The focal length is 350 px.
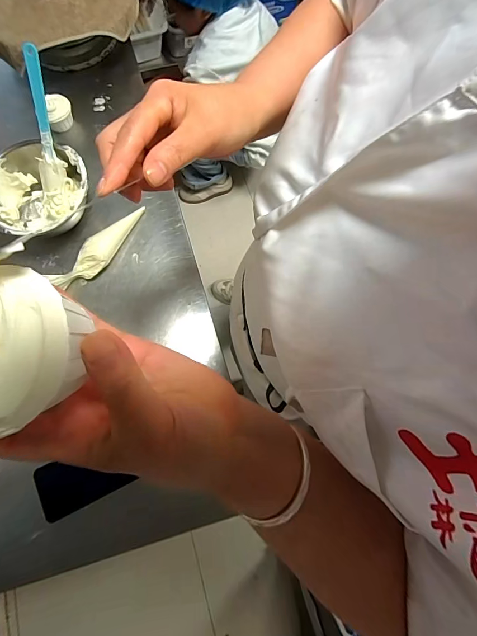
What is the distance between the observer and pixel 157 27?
4.154 ft

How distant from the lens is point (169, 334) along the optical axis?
583 millimetres

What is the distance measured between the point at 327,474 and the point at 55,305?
0.639 feet

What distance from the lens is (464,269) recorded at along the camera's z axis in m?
0.170

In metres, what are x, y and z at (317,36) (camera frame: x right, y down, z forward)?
(0.068, -0.247, 0.282)

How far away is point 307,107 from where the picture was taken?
9.59 inches

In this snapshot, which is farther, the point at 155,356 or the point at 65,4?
the point at 65,4

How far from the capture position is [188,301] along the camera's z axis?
0.596 metres

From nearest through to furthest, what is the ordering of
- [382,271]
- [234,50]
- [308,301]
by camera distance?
[382,271] → [308,301] → [234,50]

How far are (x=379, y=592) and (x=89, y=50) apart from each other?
3.076 feet

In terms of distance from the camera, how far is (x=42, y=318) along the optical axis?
12.0 centimetres

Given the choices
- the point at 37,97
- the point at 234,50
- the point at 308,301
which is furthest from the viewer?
the point at 234,50

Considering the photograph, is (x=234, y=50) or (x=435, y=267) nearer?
(x=435, y=267)

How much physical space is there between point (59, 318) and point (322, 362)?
0.506 feet

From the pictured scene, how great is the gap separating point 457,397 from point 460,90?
0.438ft

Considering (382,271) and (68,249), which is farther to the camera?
(68,249)

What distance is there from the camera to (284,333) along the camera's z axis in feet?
0.808

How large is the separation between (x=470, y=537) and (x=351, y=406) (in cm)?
6.7

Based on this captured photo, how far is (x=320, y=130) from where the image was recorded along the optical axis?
0.759 ft

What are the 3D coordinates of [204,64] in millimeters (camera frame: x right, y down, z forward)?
(-92, -689, 851)

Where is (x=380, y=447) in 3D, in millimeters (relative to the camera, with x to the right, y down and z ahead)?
(71, 64, 197)

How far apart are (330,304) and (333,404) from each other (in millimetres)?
59

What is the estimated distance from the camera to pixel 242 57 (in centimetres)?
87.5
